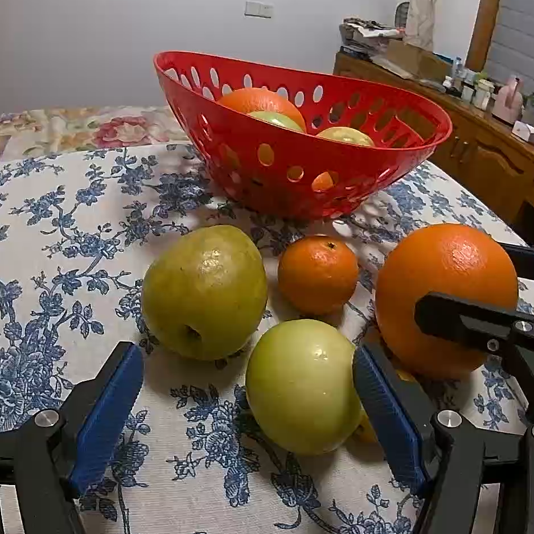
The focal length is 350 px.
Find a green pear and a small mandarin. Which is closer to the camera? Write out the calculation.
Green pear: pixel (204, 293), depth ≈ 13.4 cm
Small mandarin: pixel (318, 274), depth ≈ 17.7 cm
Compare the depths: 13.4 < 17.7
Answer: green pear
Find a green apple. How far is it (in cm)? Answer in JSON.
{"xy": [301, 385], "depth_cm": 11.4}
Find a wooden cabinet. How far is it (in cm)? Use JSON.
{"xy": [495, 152], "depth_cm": 110.0}
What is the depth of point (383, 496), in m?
0.119
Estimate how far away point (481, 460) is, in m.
0.055
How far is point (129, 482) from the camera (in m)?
0.112
